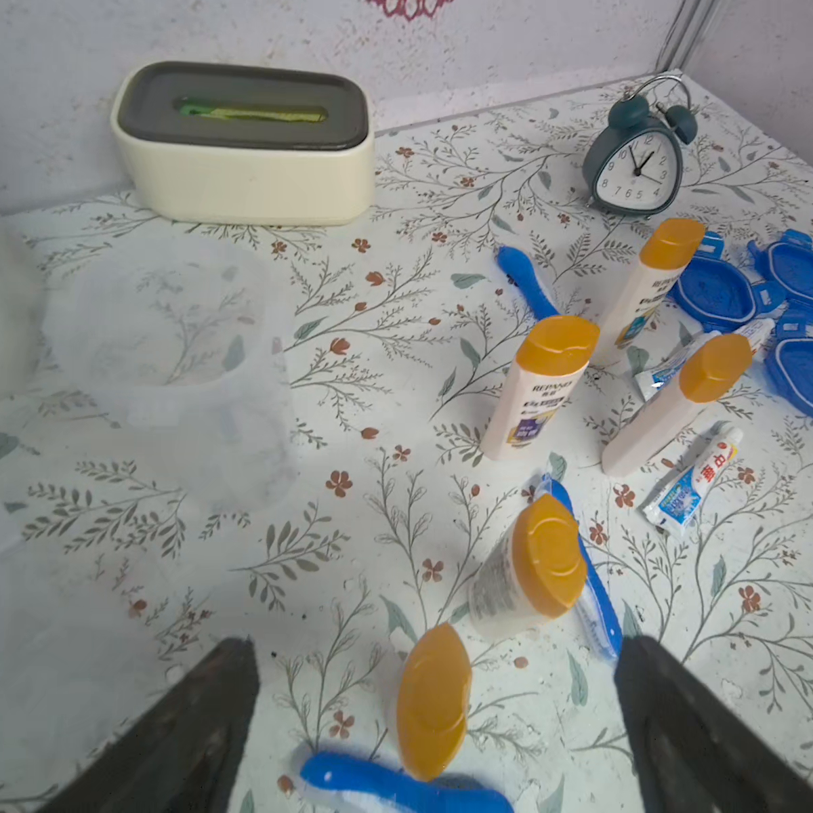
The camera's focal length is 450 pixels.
How wide does the hand have to open to take the lid at pixel 555,351? I need it in metres. -> 0.034
Before I do anything, I need to know how wide the yellow-orange cap at pixel 551,566 is. I need it in metres. -> 0.025
How far is the teal alarm clock at pixel 632,167 to the white bottle at pixel 673,244? I need it in metres. -> 0.198
